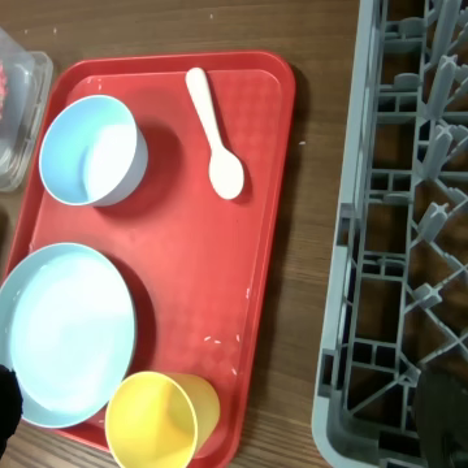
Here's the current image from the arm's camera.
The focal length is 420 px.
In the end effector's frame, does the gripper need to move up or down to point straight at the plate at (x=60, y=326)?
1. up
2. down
2
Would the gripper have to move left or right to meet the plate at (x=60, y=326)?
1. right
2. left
2
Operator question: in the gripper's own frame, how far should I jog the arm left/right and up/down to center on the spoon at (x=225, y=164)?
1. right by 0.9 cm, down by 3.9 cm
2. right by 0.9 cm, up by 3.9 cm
1
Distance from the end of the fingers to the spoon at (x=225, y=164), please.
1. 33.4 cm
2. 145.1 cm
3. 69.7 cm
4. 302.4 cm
1
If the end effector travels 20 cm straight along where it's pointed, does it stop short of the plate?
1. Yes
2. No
1
